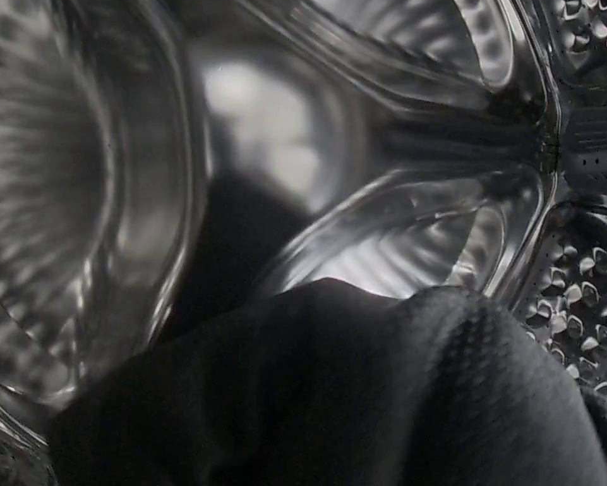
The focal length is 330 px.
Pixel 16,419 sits 0.147 m from the camera.
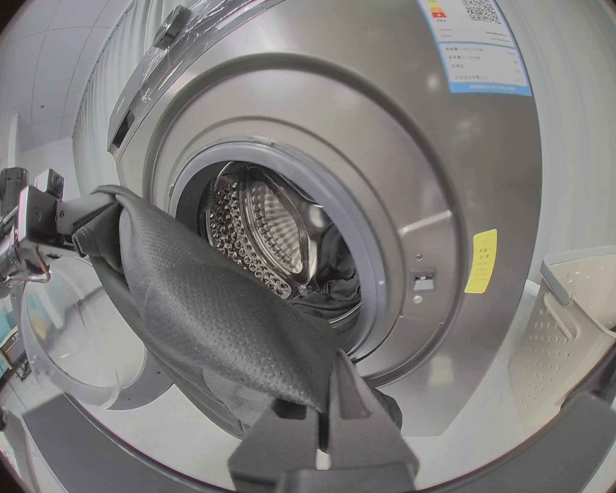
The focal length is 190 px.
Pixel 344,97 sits 0.109 m from the camera.
